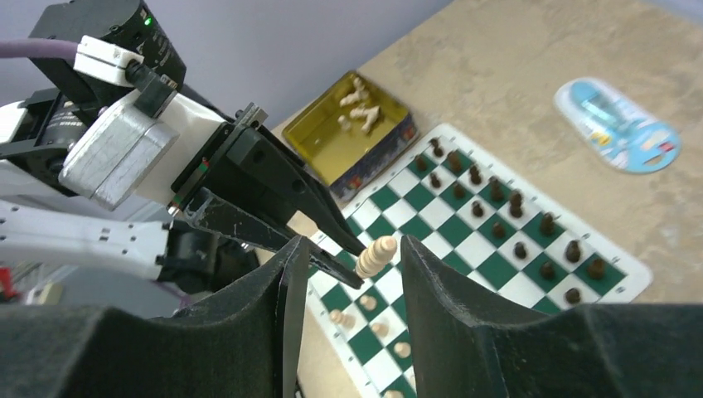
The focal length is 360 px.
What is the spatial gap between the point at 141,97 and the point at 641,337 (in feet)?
0.569

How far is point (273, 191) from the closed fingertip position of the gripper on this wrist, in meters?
0.101

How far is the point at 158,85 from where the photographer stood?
150mm

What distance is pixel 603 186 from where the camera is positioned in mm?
430

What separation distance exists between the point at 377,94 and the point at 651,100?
377mm

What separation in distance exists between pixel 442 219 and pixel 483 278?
96mm

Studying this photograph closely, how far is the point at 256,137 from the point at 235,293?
125mm

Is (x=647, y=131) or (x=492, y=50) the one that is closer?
(x=647, y=131)

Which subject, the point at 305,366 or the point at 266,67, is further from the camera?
the point at 266,67

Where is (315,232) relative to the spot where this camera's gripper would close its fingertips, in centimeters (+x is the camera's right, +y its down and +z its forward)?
(-6.5, 2.8, 41.6)

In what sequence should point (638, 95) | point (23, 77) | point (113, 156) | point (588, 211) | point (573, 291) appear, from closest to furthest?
point (113, 156) < point (573, 291) < point (588, 211) < point (638, 95) < point (23, 77)

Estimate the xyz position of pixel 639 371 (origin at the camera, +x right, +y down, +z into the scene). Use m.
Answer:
(0.024, 0.014, 0.031)

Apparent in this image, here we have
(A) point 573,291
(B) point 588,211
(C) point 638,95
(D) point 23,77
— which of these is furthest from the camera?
(D) point 23,77

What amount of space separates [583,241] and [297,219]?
403 millimetres

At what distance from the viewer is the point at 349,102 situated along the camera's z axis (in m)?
0.640

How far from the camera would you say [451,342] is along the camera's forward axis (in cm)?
6.9

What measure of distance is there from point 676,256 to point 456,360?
440mm

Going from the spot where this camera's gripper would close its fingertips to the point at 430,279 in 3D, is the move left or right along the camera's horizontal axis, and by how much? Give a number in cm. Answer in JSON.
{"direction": "right", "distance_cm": 2.1}

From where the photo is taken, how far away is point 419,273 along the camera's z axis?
0.103 m

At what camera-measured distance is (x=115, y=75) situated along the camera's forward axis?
151 mm

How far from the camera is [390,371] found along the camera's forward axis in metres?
0.431

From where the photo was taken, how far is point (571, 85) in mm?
498

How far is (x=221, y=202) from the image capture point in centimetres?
19.7

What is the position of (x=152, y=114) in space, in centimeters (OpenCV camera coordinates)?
(-8.7, -3.8, 15.0)

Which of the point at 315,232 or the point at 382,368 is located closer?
the point at 382,368

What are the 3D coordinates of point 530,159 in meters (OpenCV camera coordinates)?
(0.231, -0.061, 0.481)

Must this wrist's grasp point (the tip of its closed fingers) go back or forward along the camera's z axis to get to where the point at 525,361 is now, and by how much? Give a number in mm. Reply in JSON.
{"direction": "back", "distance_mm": 104}
